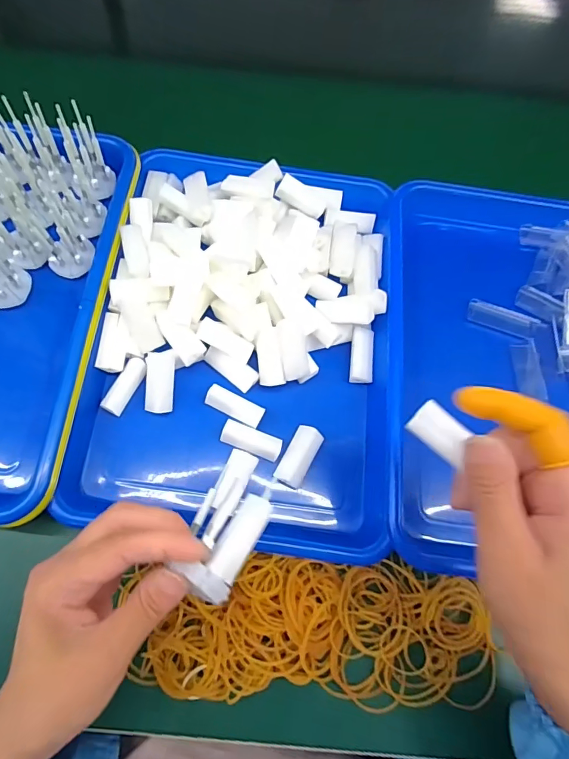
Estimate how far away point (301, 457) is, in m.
0.322
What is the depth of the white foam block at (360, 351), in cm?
36.2
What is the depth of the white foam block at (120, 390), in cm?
34.1
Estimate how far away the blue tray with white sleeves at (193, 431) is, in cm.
34.8
